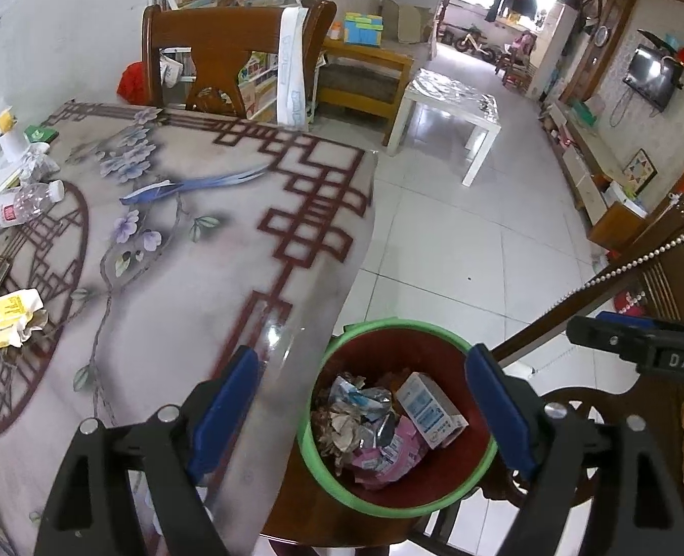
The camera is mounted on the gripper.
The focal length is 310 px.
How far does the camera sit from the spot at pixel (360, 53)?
134.4 centimeters.
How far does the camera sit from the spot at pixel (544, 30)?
257.4 centimeters.
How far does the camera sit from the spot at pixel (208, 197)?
35.1 centimeters.
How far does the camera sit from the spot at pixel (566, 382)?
105.6 centimeters.
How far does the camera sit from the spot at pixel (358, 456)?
36.8 centimeters.
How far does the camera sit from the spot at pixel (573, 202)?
185.1 centimeters.
